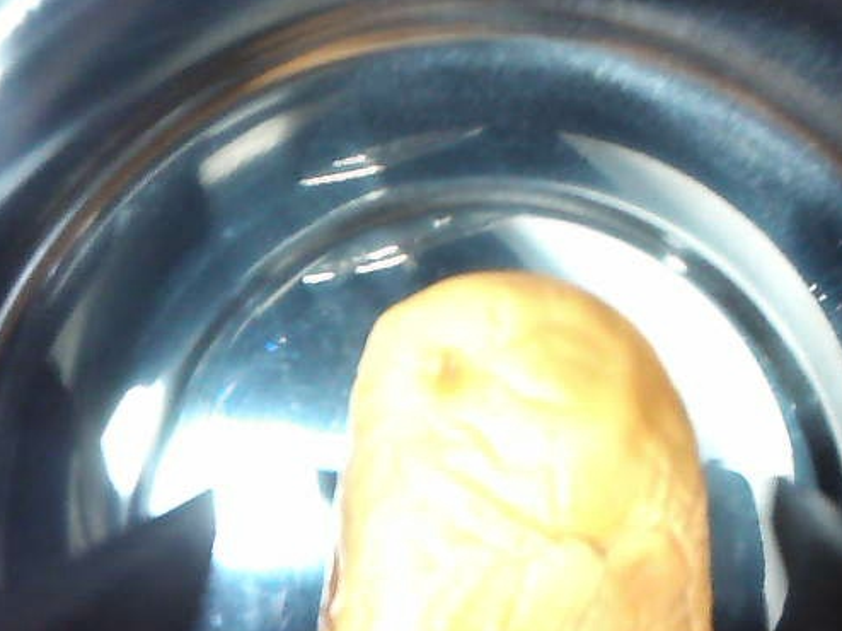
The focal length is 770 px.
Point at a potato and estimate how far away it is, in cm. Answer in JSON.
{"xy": [519, 584], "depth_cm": 8.4}
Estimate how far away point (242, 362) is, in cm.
14.7
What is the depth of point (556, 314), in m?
0.098
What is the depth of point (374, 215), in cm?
14.4
